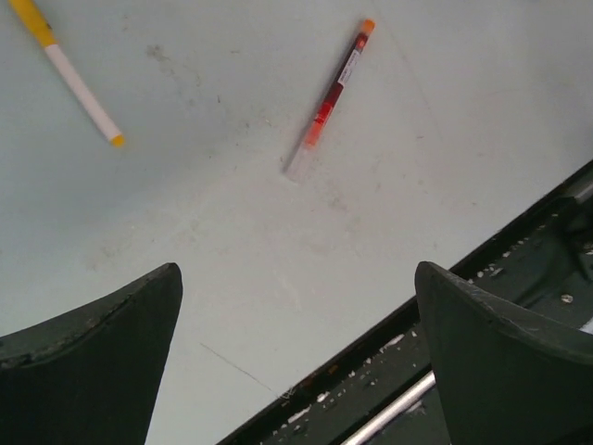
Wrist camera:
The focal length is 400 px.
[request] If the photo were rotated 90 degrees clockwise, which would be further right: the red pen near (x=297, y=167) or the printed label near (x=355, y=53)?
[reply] the printed label
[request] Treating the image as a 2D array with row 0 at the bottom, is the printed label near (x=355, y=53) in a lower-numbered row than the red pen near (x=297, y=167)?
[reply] no
